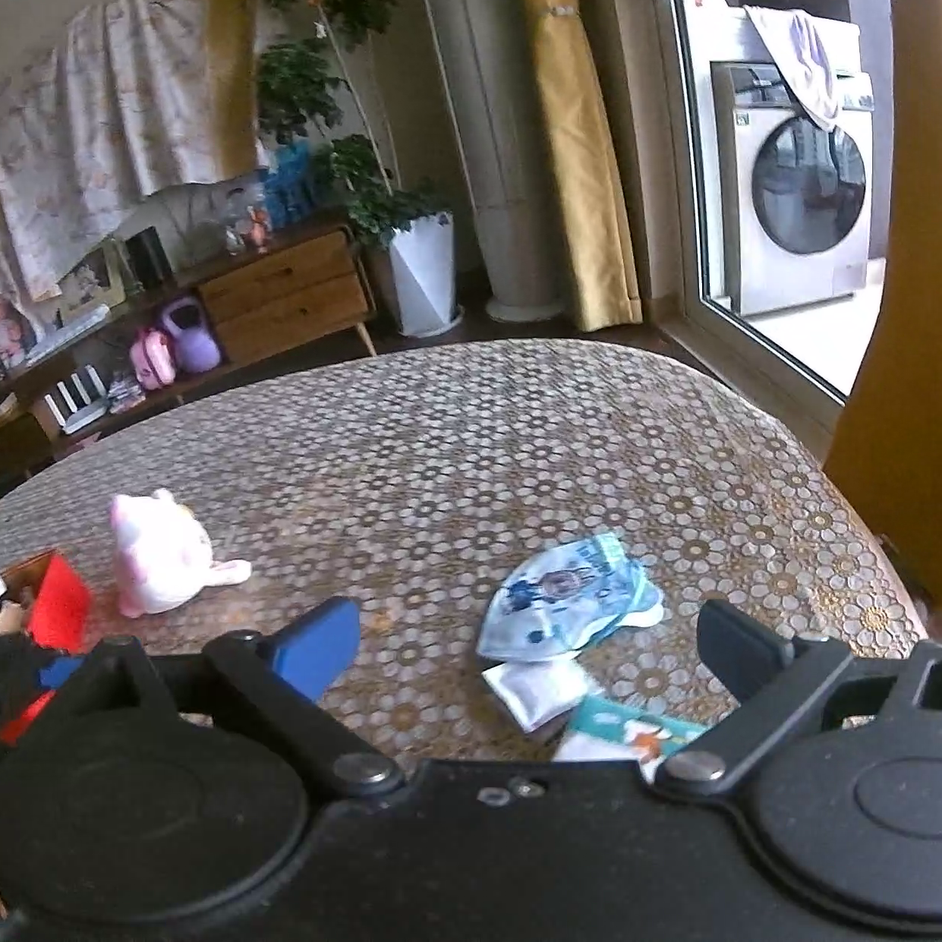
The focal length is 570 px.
1. depth of the plush toy seen at (165, 563)
(Unit: millimeters) Roughly is fine. Just the number.
358
2. 80 mm: is the blue face mask seen at (574, 593) wider than that? Yes or no?
yes
3. Along the viewing direction, how far away is the blue face mask seen at (574, 593)? (Unit: millimeters) Roughly is fine. Just the number.
348
